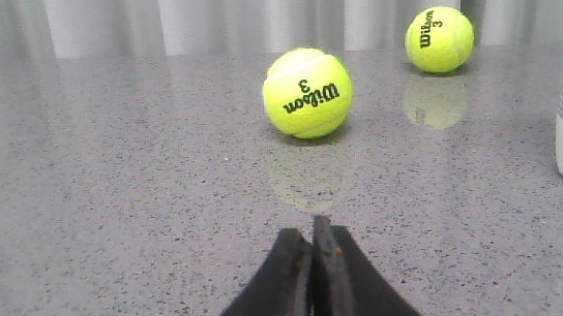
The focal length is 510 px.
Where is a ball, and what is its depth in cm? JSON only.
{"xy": [439, 41], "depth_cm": 49.6}
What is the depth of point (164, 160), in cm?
36.2
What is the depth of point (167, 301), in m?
0.23
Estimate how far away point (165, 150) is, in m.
0.38
